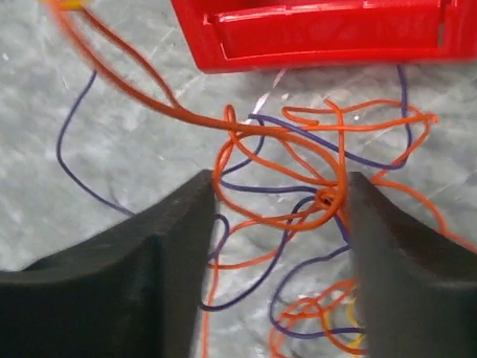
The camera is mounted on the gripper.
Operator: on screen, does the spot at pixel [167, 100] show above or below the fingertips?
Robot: above
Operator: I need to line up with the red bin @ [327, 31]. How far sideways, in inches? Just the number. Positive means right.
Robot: 0.7
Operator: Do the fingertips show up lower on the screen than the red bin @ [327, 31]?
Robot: yes
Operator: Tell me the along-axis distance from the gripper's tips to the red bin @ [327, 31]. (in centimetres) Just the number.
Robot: 6.3
